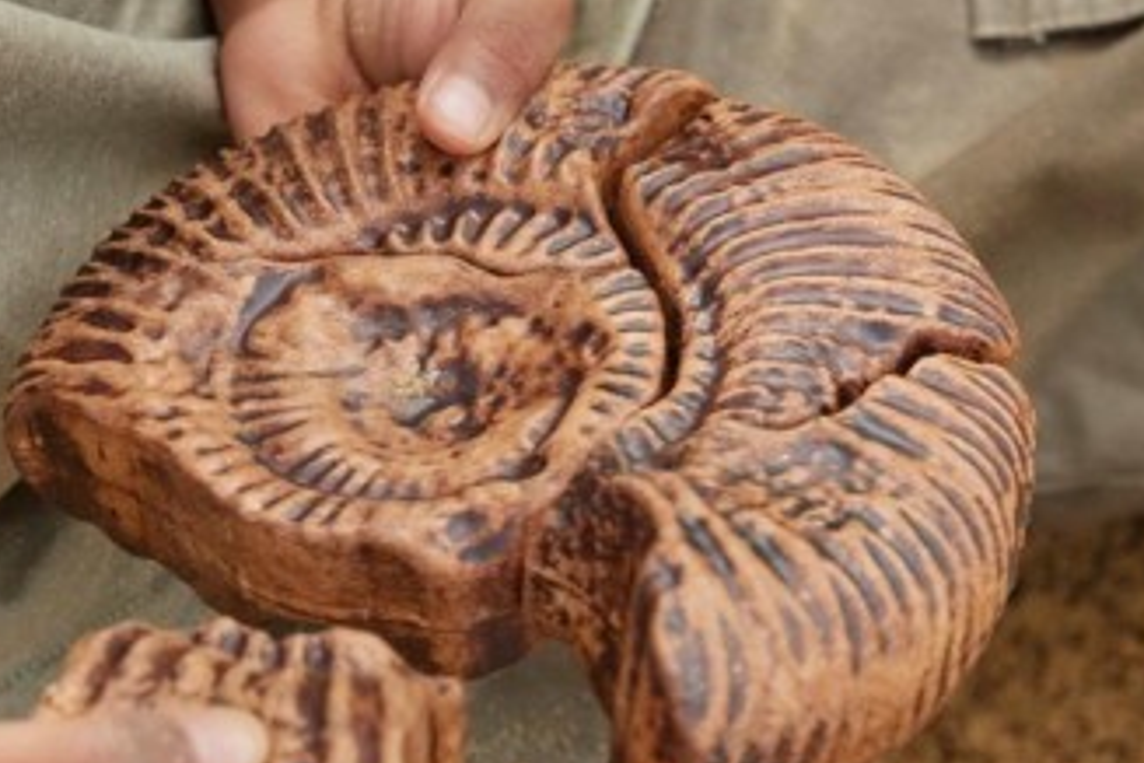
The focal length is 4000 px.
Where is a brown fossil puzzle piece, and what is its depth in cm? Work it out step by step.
Location: (568, 421)
Edge pixels: (57, 309), (1023, 526)
Apparent size = √((1023 − 57)² + (526 − 309)²) = 990 px
Actual size ≈ 17.5 cm
Distance from the camera = focal length × actual size ÷ apparent size = 4000 × 17.5 ÷ 990 = 70.7 cm
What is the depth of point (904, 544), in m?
0.669
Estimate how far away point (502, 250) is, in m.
0.733
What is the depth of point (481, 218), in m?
0.739
